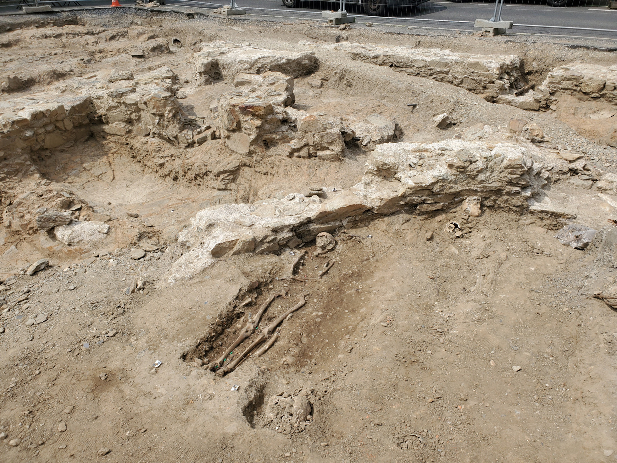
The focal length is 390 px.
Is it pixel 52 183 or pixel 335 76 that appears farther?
pixel 335 76

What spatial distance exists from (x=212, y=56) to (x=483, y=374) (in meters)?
8.73

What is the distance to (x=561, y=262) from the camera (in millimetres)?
4133

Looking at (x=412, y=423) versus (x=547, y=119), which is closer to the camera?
(x=412, y=423)

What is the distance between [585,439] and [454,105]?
18.6ft

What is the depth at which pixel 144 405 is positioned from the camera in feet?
10.3

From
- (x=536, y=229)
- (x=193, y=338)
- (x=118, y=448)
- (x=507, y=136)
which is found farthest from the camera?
(x=507, y=136)

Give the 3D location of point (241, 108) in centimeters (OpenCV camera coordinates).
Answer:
(-105, -191, 603)

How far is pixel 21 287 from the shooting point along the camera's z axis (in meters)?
4.52

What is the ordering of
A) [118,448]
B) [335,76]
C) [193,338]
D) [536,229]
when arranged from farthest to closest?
[335,76], [536,229], [193,338], [118,448]

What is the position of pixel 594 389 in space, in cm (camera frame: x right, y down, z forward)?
(219, 121, 296)

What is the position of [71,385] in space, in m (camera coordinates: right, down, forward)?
(-2.03, 1.32, 3.31)

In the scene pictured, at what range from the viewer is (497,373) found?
3311 mm

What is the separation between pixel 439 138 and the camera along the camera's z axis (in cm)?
651

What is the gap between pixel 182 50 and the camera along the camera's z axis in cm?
1146

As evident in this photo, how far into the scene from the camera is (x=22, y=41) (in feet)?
36.8

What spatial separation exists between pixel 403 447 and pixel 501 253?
98.1 inches

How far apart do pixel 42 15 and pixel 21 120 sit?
9.21m

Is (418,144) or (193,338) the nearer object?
(193,338)

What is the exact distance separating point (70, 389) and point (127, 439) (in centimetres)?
80

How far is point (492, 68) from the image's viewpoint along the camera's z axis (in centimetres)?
727

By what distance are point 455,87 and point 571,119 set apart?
6.83ft

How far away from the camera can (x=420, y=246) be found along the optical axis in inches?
184
